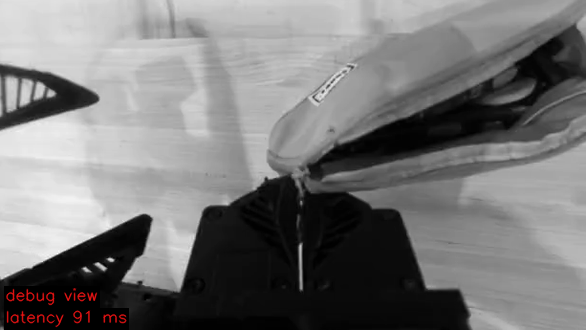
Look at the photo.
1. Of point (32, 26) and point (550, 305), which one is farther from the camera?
point (32, 26)
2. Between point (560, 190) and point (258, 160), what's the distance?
0.26 m
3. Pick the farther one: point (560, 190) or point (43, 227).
point (43, 227)
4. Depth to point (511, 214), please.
0.30 m
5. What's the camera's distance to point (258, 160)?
0.35 m
